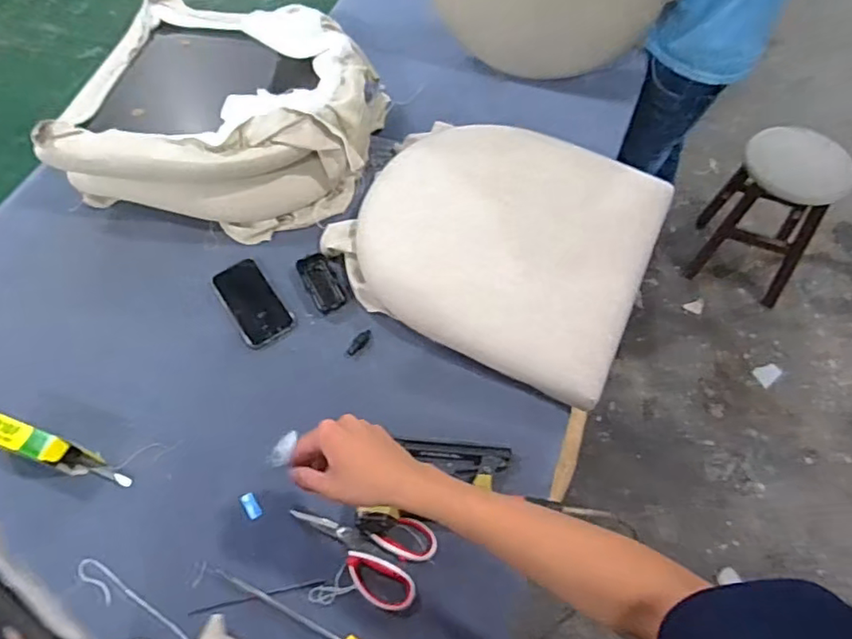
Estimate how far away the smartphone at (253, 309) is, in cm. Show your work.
Opposite edges: (232, 265), (275, 340)
True size parallel to the image plane ≈ 13.7 cm
Size in the image = √((275 − 232)² + (340 − 265)²) = 86 px
Focal length ≈ 580 px
Depth = focal length × true size / size in the image = 580 × 13.7 / 86 = 92.4 cm
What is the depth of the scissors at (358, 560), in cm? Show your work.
Opposite edges: (293, 508), (421, 562)
True size parallel to the image plane ≈ 17.6 cm
Size in the image = √((421 − 293)² + (562 − 508)²) = 139 px
Depth = focal length × true size / size in the image = 580 × 17.6 / 139 = 73.4 cm
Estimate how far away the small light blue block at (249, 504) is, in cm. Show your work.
Opposite edges: (244, 494), (257, 518)
True size parallel to the image plane ≈ 3.6 cm
Size in the image = √((257 − 244)² + (518 − 494)²) = 27 px
Depth = focal length × true size / size in the image = 580 × 3.6 / 27 = 77.3 cm
